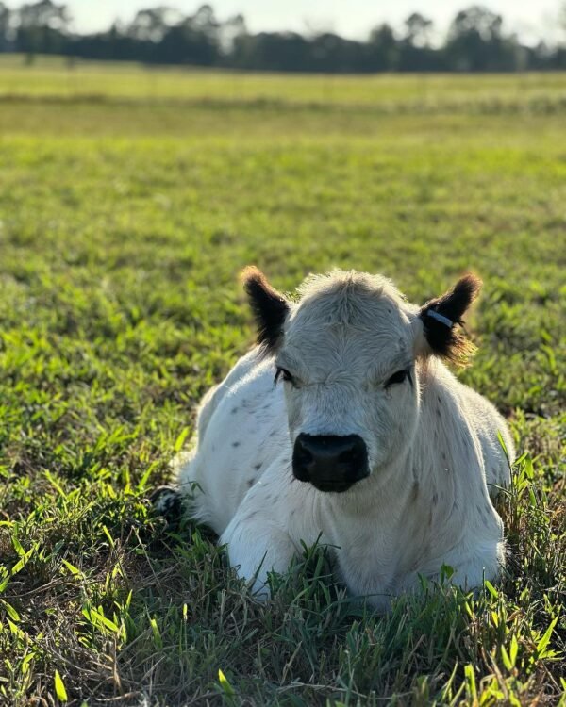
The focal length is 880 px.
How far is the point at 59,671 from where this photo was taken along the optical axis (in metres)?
3.27

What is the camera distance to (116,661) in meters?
3.21

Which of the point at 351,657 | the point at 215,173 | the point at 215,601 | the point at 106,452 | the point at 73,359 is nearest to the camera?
the point at 351,657

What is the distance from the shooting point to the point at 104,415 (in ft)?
19.1

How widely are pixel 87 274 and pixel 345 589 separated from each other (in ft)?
20.9

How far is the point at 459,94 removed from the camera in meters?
52.6

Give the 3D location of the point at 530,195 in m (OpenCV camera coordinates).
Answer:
(4.06, -2.59, 14.38)

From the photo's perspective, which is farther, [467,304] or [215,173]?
[215,173]

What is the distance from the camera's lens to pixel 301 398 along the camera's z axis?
138 inches

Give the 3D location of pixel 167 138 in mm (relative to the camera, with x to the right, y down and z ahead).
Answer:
(-3472, -6477, 26375)

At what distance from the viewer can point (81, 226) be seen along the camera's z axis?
12.0 m

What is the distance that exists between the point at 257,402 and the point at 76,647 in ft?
6.10

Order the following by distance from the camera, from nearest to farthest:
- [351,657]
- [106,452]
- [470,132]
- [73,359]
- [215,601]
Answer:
[351,657], [215,601], [106,452], [73,359], [470,132]

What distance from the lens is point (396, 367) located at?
346cm

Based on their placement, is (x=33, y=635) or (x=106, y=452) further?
(x=106, y=452)

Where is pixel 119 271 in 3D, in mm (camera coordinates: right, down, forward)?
(-1799, -907, 9648)

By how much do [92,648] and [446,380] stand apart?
6.47 feet

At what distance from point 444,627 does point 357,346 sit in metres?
1.11

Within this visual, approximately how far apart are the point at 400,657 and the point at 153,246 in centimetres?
819

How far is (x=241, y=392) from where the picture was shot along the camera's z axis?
16.4 feet

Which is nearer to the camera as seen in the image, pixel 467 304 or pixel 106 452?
pixel 467 304

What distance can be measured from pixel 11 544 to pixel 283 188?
40.7ft

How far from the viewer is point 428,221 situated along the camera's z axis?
42.1 ft
